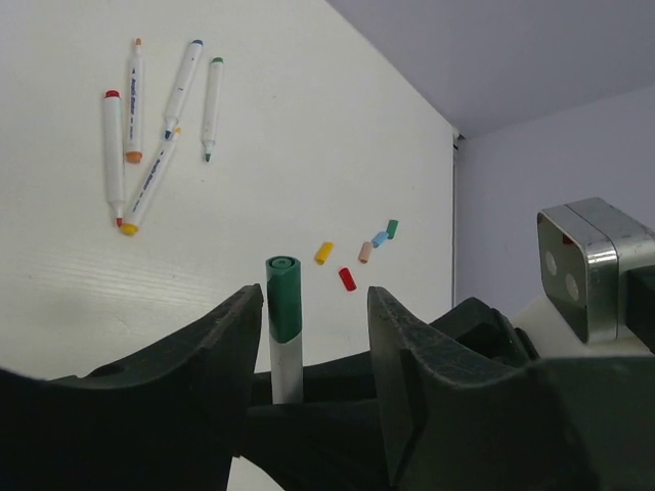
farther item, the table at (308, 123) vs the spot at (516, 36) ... The spot at (516, 36).
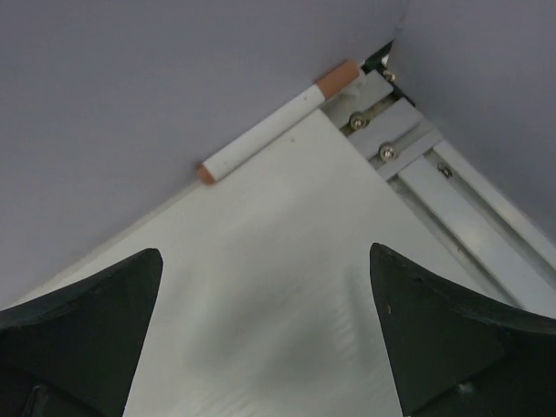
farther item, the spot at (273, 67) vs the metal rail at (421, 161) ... The metal rail at (421, 161).
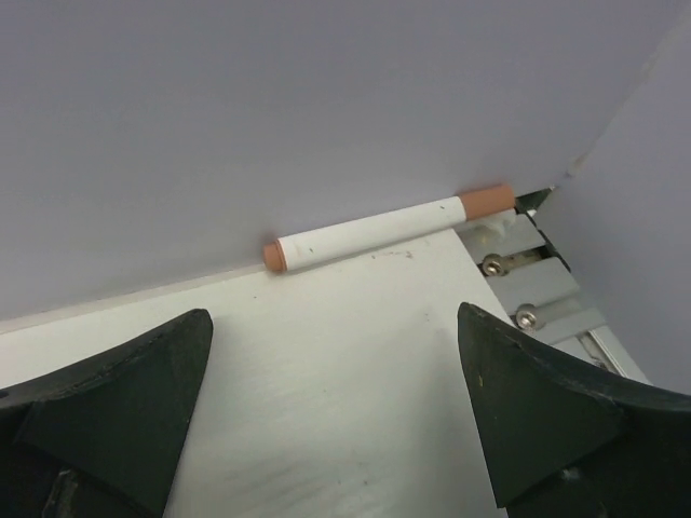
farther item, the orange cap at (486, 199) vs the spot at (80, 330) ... The orange cap at (486, 199).
